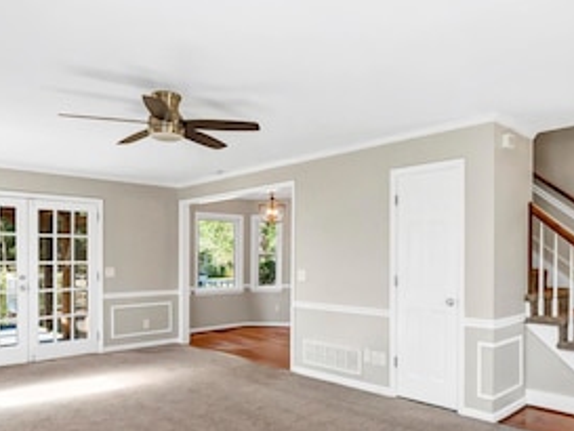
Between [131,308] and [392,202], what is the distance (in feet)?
14.5

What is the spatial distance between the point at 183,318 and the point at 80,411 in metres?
3.54

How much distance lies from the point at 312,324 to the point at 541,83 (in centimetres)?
333

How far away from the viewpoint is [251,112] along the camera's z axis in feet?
14.0

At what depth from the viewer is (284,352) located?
7093 millimetres

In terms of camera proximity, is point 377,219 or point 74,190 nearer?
point 377,219

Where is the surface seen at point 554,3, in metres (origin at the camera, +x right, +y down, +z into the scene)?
(1.23, -0.95, 2.42)

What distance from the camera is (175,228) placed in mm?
8073

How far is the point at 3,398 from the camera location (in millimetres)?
4874

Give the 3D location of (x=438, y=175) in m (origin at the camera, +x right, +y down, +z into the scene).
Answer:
(1.34, -0.31, 4.50)

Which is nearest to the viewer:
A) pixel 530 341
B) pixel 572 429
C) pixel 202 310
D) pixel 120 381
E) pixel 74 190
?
pixel 572 429

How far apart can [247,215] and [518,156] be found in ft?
20.1

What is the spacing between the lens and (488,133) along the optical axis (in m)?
4.16

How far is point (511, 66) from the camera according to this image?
3.16 metres

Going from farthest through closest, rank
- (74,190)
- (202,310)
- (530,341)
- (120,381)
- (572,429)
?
(202,310) → (74,190) → (120,381) → (530,341) → (572,429)

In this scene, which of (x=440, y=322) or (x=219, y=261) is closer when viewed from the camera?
(x=440, y=322)

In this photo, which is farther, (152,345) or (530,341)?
(152,345)

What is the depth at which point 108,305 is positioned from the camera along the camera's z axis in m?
7.30

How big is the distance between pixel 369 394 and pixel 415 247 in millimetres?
1484

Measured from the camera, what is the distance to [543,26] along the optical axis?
265 centimetres

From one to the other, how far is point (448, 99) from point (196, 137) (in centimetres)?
184

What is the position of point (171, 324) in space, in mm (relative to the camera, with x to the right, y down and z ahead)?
(-1713, 1721, 7906)

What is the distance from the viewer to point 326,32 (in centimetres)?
283
